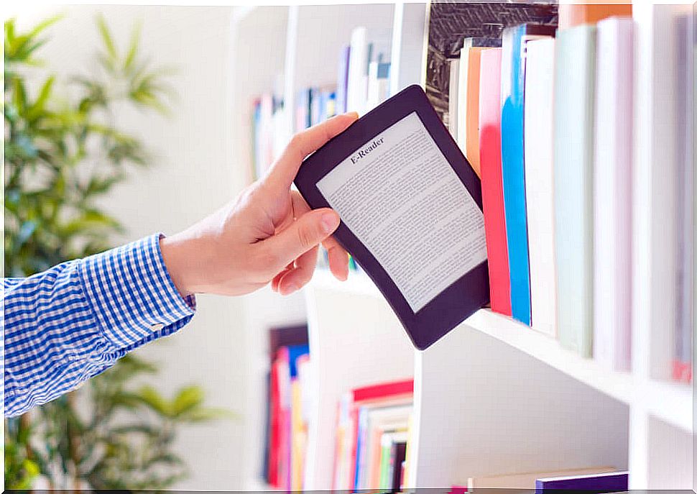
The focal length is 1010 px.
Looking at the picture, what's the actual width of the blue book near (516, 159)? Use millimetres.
Around 17 millimetres across.
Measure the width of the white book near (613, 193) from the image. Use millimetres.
Around 22 millimetres, I'd say.
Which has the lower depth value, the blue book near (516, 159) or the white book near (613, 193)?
It's the white book.
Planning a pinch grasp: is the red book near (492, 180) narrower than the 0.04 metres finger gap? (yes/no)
yes
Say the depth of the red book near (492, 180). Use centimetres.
About 83.2 centimetres from the camera.
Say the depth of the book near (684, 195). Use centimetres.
Roughly 62.6 centimetres from the viewpoint.
